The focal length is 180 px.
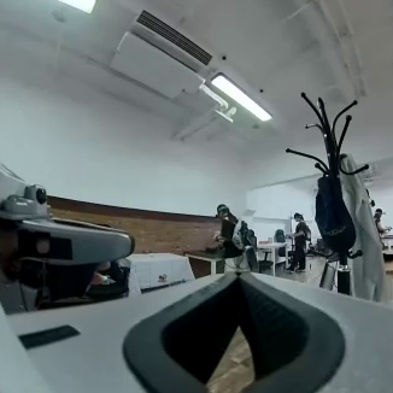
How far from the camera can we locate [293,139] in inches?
130.74

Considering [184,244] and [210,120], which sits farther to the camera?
[184,244]

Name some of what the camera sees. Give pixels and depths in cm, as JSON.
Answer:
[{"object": "bag", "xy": [333, 219], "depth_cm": 52.1}]

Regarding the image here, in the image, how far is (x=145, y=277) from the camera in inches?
86.88

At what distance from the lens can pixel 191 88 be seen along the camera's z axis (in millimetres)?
2037

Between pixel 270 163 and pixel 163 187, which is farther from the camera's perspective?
pixel 270 163

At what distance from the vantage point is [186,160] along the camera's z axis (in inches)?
134.72

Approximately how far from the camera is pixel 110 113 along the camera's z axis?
2717 mm

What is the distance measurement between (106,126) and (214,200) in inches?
93.05

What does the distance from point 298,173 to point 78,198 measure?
3776mm

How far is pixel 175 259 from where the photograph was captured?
2.52m

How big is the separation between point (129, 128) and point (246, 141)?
8.509ft

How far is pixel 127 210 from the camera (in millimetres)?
2794

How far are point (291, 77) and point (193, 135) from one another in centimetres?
210.0

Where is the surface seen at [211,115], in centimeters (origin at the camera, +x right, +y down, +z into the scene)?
(18.9, -118.4, 249.8)

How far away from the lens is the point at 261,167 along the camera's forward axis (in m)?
3.86

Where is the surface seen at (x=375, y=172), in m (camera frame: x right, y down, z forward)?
(5.615, -0.691, 3.992)

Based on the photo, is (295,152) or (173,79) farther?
(173,79)
